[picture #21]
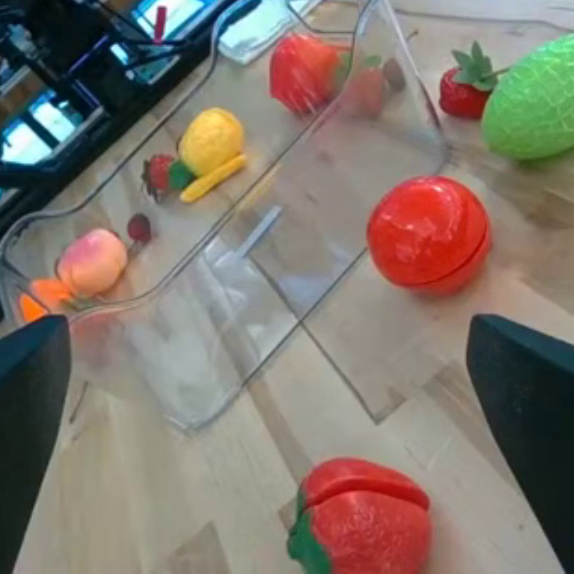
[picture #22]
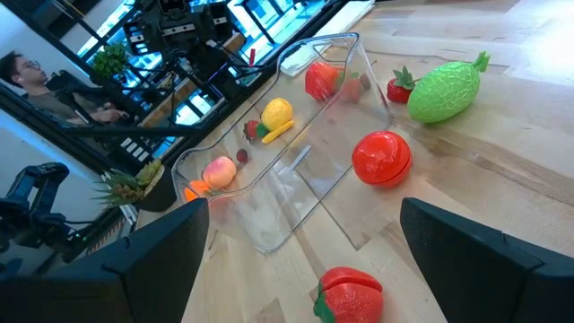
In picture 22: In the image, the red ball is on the right.
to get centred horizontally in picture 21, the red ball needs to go left.
